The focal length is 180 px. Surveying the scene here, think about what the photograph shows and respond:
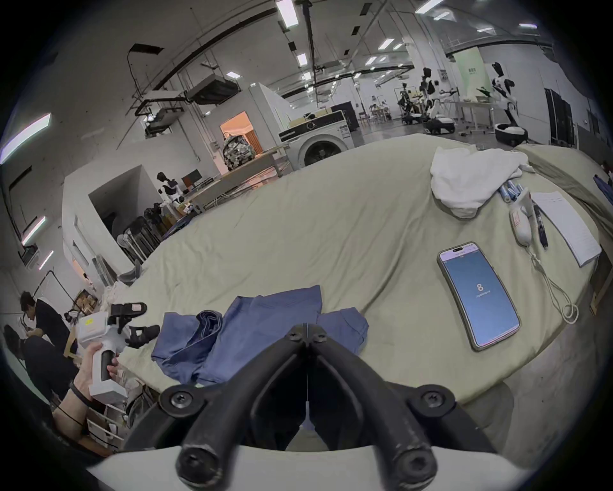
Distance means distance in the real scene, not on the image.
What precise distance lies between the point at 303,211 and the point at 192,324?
15.80 inches

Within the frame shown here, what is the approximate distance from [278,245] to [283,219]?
0.124 m

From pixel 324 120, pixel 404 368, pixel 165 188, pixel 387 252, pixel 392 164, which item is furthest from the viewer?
pixel 165 188

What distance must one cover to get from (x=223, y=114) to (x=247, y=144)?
5.711 meters

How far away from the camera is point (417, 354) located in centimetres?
14.8

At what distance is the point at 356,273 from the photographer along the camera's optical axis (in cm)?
27.4

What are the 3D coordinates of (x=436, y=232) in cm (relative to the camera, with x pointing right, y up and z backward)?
(21.9, 2.2, -25.4)

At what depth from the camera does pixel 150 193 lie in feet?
12.524

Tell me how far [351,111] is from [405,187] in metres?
7.982

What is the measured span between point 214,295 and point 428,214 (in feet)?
1.585

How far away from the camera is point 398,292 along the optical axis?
0.709ft

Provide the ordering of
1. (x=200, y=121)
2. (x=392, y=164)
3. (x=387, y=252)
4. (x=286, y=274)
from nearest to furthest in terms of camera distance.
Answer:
(x=387, y=252)
(x=286, y=274)
(x=392, y=164)
(x=200, y=121)

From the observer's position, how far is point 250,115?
4.994 meters

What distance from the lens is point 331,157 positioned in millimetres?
967

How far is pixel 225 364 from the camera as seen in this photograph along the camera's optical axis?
0.207m

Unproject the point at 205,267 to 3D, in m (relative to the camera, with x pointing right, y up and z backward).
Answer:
(-0.302, -0.065, -0.490)

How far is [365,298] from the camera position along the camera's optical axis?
236 millimetres

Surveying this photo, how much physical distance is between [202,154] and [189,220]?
559.6cm

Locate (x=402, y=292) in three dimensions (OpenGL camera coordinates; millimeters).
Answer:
(126, -62, -213)

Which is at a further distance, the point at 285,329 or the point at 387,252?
the point at 387,252

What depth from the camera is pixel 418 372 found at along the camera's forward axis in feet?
0.438

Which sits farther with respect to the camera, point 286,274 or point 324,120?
point 324,120

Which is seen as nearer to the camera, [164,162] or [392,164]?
[392,164]
